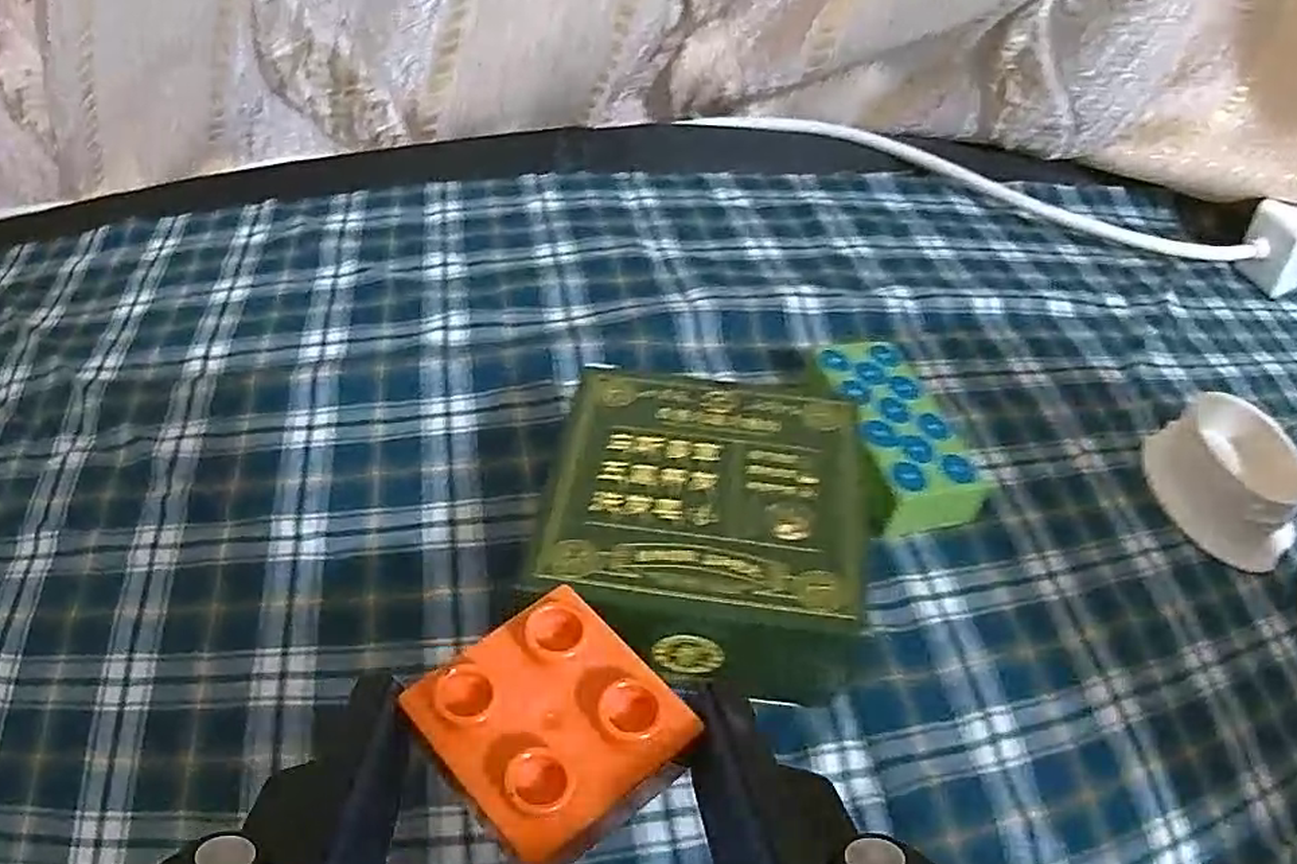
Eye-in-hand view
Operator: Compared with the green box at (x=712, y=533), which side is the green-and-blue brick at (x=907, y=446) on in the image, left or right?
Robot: right
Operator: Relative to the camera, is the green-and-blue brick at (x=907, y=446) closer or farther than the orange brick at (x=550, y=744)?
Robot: farther
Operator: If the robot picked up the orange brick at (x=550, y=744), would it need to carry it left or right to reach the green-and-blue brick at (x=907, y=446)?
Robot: right
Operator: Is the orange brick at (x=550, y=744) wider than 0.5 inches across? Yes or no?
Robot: yes
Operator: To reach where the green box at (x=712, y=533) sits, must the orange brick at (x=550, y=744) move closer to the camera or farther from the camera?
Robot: farther
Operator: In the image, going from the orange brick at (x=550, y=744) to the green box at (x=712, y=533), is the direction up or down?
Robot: up
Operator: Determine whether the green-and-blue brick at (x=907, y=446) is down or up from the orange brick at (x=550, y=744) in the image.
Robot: up
